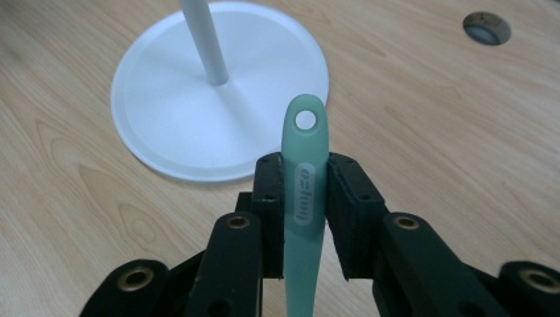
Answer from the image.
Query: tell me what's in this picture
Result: a black gripper is holding a pale green utensil handle over a wooden table, with a round white base and pole behind it.
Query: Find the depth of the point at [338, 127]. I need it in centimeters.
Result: 26 cm
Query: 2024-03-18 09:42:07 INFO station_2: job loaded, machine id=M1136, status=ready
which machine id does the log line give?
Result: M1136
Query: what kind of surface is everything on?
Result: a light wood-grain tabletop
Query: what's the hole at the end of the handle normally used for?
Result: it's normally used for hanging the utensil on a hook.
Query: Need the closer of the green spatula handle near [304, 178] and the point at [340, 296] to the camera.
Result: The green spatula handle near [304, 178]
